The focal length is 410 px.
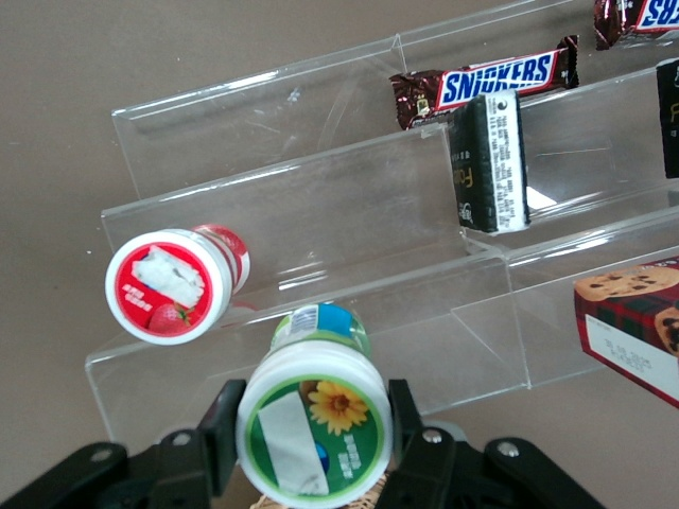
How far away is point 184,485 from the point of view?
8.4 cm

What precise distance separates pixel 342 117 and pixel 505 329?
22.3 centimetres

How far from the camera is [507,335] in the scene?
0.223 m

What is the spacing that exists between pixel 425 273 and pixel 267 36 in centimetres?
25.2

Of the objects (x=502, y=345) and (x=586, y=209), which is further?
(x=586, y=209)

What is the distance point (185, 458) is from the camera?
9.8 centimetres

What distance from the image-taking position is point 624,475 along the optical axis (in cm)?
40.3

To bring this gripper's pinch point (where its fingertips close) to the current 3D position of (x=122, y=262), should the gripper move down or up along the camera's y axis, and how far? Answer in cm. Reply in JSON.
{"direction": "up", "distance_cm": 5.0}

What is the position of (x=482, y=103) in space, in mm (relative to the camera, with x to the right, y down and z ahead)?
(72, -80, 213)

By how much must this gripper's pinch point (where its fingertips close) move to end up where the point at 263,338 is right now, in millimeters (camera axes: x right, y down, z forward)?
(-34, -8, 67)

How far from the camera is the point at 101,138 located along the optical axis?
0.344m

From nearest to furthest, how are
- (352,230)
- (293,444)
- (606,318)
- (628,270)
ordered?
(293,444) → (606,318) → (628,270) → (352,230)

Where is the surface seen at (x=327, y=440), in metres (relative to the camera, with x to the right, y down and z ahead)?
(-0.006, 0.062, 0.136)

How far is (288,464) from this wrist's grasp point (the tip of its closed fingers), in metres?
0.027

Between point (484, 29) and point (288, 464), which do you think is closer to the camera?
point (288, 464)

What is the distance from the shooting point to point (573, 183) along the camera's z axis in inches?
13.80

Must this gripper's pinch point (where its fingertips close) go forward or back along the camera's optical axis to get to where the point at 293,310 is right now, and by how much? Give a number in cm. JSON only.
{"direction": "forward", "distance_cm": 6.2}

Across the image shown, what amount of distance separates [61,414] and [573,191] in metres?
0.502

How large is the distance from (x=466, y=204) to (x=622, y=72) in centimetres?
23.5

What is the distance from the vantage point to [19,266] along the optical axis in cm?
35.5

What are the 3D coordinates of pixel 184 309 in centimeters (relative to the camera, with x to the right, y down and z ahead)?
(-7.5, 2.5, 19.1)

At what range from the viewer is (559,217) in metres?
0.351

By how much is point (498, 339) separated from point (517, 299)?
0.024 meters

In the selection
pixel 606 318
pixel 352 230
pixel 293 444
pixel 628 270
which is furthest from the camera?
pixel 352 230

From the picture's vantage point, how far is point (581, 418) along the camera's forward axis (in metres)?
0.394

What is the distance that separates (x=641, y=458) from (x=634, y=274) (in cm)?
31.1

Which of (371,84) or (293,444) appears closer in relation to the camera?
(293,444)
